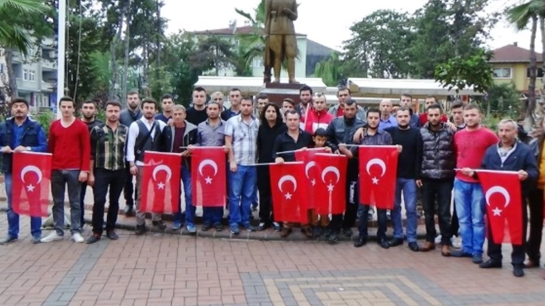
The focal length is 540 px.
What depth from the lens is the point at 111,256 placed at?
22.6ft

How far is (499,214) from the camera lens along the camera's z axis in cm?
642

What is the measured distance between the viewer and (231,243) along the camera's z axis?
7602 mm

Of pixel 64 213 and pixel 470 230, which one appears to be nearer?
pixel 470 230

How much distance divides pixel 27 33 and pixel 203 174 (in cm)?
1088

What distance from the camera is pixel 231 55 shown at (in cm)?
5316

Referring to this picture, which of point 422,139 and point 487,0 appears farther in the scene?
point 487,0

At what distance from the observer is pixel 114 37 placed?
45.6m

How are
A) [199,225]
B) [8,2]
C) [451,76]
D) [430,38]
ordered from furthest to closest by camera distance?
[430,38], [451,76], [8,2], [199,225]

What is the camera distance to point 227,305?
202 inches

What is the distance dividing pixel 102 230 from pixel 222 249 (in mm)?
1842

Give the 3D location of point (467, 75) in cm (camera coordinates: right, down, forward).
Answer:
(724, -286, 2009)

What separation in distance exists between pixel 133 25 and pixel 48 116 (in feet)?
99.7

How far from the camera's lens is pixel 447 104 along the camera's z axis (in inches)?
1182

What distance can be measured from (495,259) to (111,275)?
4.52 m

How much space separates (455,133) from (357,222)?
2228 mm

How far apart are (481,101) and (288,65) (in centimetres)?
2611

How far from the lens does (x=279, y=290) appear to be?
220 inches

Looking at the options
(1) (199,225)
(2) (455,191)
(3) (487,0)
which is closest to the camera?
(2) (455,191)

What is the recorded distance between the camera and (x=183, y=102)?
47109mm

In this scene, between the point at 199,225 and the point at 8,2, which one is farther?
the point at 8,2

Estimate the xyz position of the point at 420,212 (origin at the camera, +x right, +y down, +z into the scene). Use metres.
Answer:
(2.38, 0.95, 8.72)

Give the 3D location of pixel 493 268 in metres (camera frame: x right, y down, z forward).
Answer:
(2.67, 1.40, 6.54)
